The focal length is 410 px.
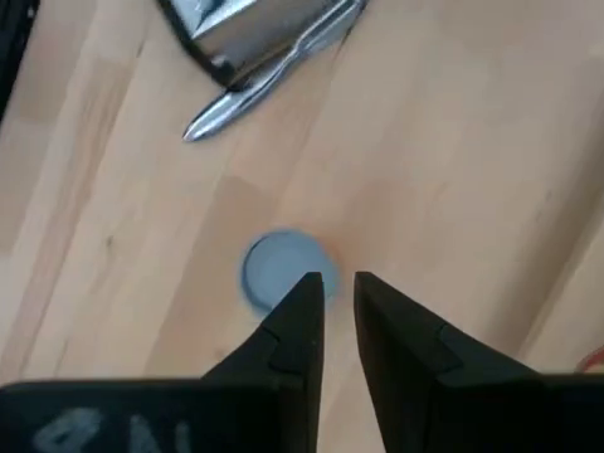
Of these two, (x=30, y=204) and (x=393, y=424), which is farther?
(x=30, y=204)

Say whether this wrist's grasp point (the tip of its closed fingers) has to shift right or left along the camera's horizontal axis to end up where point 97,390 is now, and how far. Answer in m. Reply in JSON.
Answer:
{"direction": "left", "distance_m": 0.028}

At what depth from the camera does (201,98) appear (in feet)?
0.969

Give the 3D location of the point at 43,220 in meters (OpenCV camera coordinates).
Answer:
(-0.205, -0.005, 0.323)

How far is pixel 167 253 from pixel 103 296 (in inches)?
2.56

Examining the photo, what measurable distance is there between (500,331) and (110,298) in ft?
0.938

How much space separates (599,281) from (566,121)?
0.340 ft

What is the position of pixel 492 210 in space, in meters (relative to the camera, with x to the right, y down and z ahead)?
(0.125, -0.010, 0.270)

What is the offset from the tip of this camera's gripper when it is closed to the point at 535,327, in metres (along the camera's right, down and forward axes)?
(0.124, 0.040, 0.126)

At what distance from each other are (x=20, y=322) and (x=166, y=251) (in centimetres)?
14.4

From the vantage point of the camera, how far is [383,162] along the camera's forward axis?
0.279 m

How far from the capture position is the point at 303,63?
0.282 metres

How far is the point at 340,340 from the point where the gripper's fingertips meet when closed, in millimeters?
194

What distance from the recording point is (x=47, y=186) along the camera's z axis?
320 mm

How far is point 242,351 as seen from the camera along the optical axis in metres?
0.065

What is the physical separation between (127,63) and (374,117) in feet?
0.611

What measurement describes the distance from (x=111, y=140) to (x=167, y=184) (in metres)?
0.056

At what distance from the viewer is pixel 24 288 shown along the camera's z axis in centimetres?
33.0

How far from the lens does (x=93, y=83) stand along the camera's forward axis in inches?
12.13

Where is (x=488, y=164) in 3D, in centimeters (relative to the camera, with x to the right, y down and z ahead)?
(12.2, -4.1, 26.8)

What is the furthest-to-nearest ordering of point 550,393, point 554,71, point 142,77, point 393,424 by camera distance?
point 142,77 → point 554,71 → point 393,424 → point 550,393

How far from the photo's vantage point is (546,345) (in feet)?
0.747

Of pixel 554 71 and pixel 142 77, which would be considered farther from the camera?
pixel 142 77

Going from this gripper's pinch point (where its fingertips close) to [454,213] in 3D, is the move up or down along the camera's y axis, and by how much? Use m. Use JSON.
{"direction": "up", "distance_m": 0.027}

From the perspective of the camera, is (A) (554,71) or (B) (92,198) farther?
(B) (92,198)

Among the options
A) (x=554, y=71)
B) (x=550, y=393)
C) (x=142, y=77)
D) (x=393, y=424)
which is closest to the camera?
(x=550, y=393)

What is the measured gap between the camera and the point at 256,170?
0.961 feet
